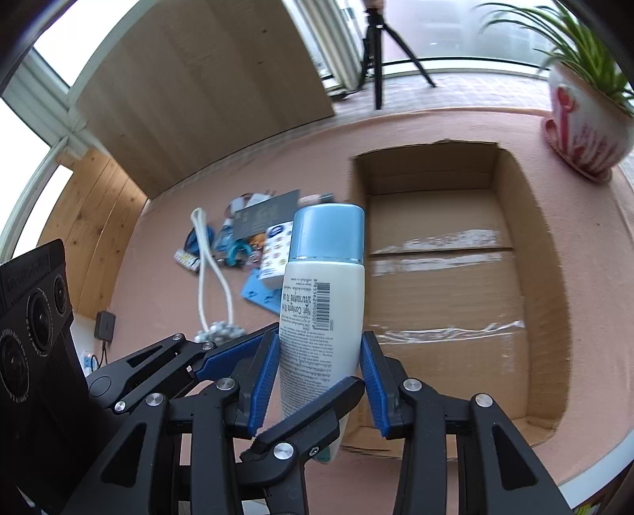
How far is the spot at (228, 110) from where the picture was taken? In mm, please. 369 millimeters
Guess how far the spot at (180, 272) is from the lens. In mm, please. 361 millimeters
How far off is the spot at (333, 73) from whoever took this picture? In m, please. 0.399 meters
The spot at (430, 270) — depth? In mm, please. 213 millimeters
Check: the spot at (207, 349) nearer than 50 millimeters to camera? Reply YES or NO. NO
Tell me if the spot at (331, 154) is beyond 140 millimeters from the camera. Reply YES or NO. YES
